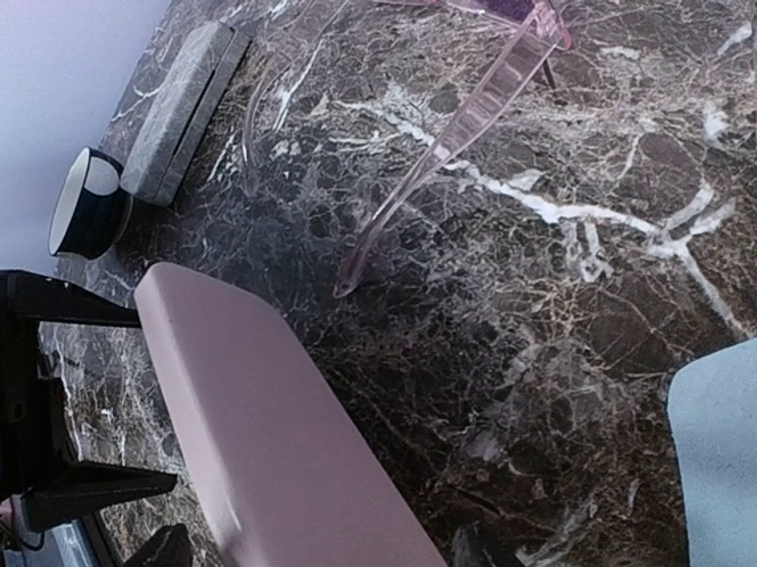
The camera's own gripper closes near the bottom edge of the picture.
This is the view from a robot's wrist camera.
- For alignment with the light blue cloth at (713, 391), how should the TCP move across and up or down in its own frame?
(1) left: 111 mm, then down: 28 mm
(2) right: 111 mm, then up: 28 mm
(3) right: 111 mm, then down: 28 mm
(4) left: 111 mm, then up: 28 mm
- (2) right: 111 mm, then up: 28 mm
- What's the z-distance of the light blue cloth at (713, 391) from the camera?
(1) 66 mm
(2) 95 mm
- (2) 95 mm
